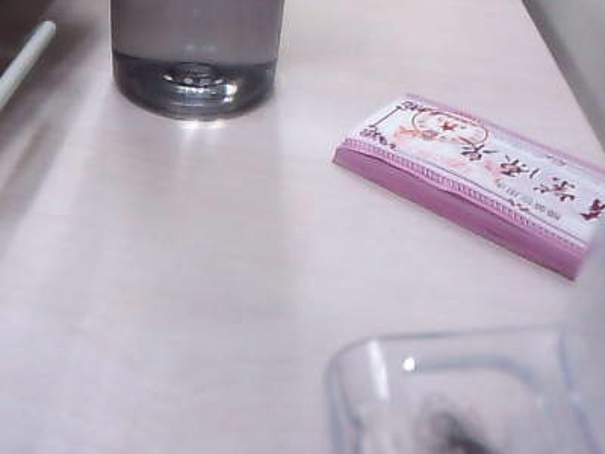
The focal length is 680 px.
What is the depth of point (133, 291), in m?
0.200
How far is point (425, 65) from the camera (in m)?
0.332
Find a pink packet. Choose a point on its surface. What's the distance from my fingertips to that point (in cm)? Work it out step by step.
Where the fingertips would meet: pixel (163, 419), depth: about 9.5 cm
Pink packet: pixel (478, 180), depth: about 24.1 cm
Forward = object depth - fingertip depth = 24.1 - 9.5 = 14.6 cm
Right of the fingertips: about 9.6 cm
Down from the fingertips: about -2.5 cm
Straight-line distance = sqrt(forward^2 + right^2 + down^2) = sqrt(14.6^2 + 9.6^2 + (-2.5)^2) = 17.7 cm
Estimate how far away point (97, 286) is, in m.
0.200
